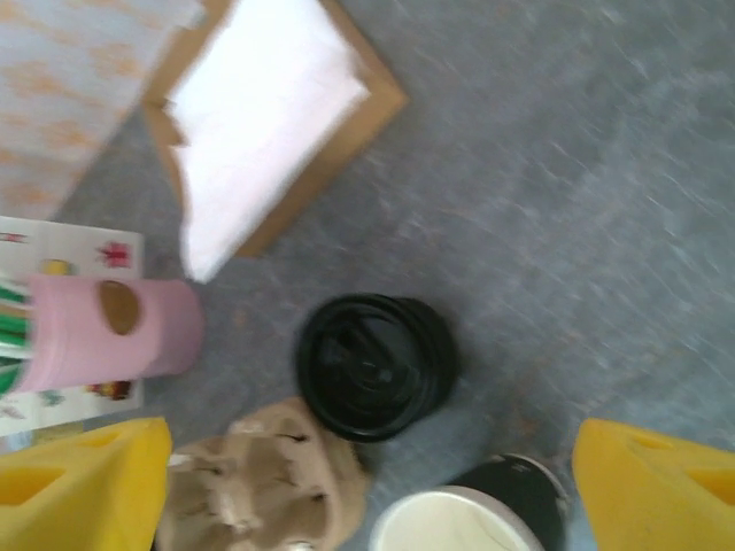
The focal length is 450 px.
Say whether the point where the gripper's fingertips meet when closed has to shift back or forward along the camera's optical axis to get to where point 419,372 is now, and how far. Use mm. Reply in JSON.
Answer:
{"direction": "forward", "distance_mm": 163}

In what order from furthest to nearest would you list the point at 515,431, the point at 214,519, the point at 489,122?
the point at 214,519
the point at 489,122
the point at 515,431

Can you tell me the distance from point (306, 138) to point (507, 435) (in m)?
0.247

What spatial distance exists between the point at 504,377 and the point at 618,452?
23.3cm

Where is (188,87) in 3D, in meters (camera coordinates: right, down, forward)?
(-0.193, -0.194, 0.469)

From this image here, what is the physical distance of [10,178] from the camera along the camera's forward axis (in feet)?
2.096

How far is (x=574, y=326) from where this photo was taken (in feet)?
0.920

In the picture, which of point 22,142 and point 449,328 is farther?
point 22,142

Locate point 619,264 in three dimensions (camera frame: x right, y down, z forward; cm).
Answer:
(14.9, -0.4, 26.9)

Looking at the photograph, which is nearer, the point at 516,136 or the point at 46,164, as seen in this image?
the point at 516,136

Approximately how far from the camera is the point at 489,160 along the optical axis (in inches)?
12.45

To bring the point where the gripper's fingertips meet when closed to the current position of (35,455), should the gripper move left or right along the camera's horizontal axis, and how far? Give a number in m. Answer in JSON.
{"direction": "left", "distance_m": 0.056}

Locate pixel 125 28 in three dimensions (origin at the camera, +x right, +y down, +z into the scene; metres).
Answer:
(-0.286, -0.283, 0.515)

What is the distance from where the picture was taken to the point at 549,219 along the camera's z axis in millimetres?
292

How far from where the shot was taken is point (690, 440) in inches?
9.65

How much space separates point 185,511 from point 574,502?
32.7 cm

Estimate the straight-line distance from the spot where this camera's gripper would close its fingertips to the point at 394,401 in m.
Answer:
0.192

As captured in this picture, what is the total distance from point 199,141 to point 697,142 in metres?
0.409

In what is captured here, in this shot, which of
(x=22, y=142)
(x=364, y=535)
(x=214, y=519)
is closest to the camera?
(x=364, y=535)

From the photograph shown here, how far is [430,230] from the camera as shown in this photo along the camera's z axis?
338 millimetres

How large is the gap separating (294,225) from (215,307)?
13.4 cm

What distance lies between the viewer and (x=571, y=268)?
11.15 inches

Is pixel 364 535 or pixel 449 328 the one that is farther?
pixel 364 535

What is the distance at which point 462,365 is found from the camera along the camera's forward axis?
0.319 metres

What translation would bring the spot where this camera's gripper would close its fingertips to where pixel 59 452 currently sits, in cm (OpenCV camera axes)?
(-5.2, -0.5, -2.0)

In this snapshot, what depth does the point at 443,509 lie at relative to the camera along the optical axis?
0.225 meters

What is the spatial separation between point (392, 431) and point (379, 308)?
0.238ft
